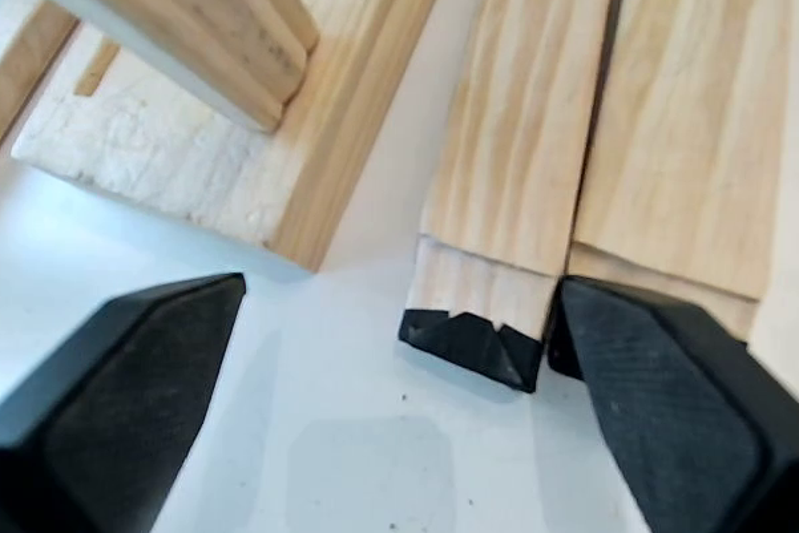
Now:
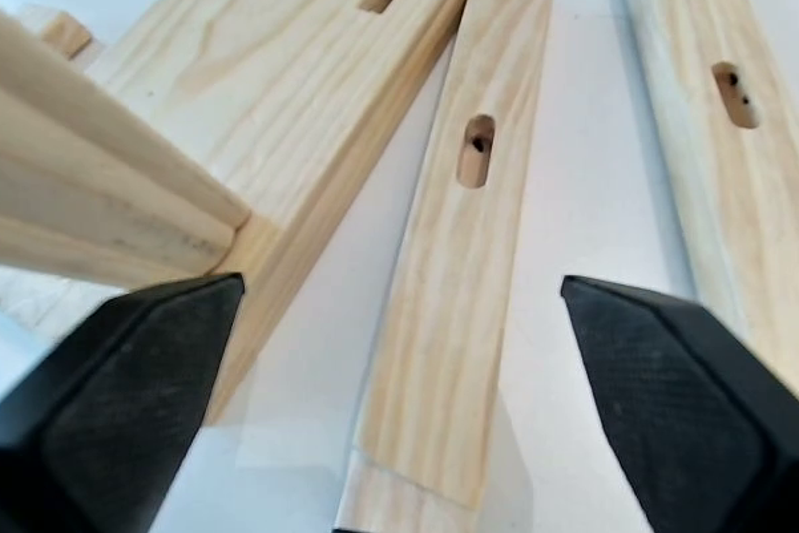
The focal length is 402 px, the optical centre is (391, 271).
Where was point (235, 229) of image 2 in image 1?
[307, 51]
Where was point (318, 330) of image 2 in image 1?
[408, 168]
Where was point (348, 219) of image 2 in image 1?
[423, 50]
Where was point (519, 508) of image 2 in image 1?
hidden
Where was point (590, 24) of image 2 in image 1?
out of view
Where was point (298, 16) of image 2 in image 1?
out of view
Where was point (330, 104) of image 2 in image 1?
out of view
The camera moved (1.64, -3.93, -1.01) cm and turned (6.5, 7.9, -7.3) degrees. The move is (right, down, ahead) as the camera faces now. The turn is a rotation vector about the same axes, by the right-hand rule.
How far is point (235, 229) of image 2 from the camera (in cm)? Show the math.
In image 1: (307, 51)
Lens distortion: small
Corrected for the turn = (307, 51) rotated by (-6.5, -7.9, 7.3) degrees = (279, 89)
Parallax in y = 89 - 229 = -140 px
Pixels from centre = 89 - 271 = -182 px
Depth = (focal length * move down - pixels from centre * move ahead) / parallax = (402 * (-3.93) - (-182) * (-1.01)) / (-140) = (-1579.86 - 183.82) / (-140) = -1763.68 / (-140) = 12.6 cm
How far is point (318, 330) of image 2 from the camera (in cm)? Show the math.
In image 1: (408, 168)
Lens distortion: small
Corrected for the turn = (408, 168) rotated by (-6.5, -7.9, 7.3) degrees = (363, 215)
Parallax in y = 215 - 330 = -115 px
Pixels from centre = 215 - 271 = -56 px
Depth = (focal length * move down - pixels from centre * move ahead) / parallax = (402 * (-3.93) - (-56) * (-1.01)) / (-115) = (-1579.86 - 56.56) / (-115) = -1636.42 / (-115) = 14.2 cm
